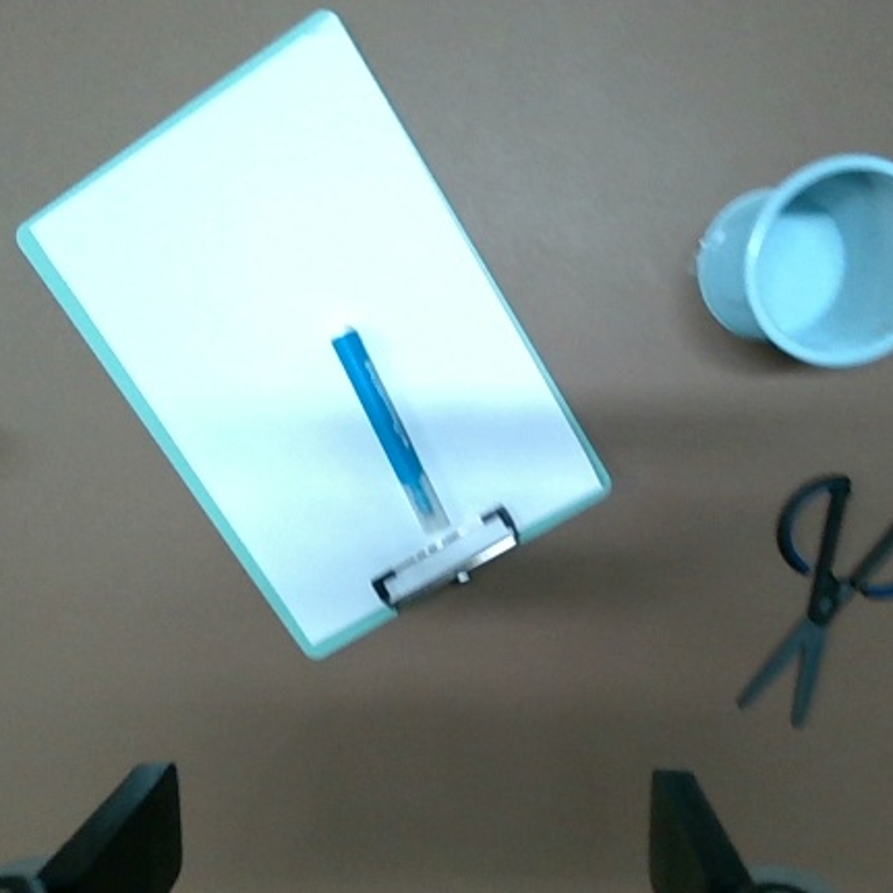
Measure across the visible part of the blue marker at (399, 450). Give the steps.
Actual size ≈ 12.7 cm
Edge pixels: (344, 337), (438, 531)
Size in pixels = √((438 − 344)² + (531 − 337)²) = 216 px
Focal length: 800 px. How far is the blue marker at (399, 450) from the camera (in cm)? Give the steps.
Distance from the camera = focal length × actual size ÷ size in pixels = 800 × 12.7 ÷ 216 = 47.0 cm
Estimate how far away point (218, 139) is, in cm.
44.0
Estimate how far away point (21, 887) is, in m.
0.109
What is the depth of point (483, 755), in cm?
52.6
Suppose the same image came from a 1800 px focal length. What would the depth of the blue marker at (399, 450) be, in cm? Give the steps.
Distance from the camera = focal length × actual size ÷ size in pixels = 1800 × 12.7 ÷ 216 = 105.8 cm
